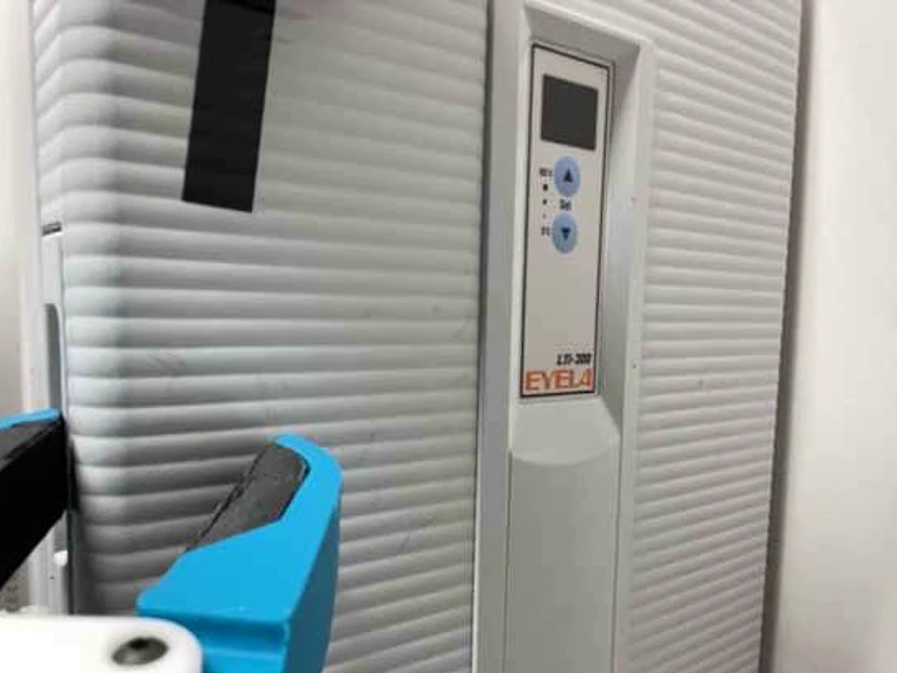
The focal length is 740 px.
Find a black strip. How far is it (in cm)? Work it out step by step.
Pixel: (236, 25)
Endpoints: (194, 98), (263, 106)
Size in pixels = √((263 − 194)² + (106 − 98)²) = 69 px
True size ≈ 1.4 cm
Distance = focal length × true size / size in pixels = 740 × 1.4 / 69 = 15.0 cm
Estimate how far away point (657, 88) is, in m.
0.205
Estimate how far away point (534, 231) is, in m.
0.190
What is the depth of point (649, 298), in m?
0.213
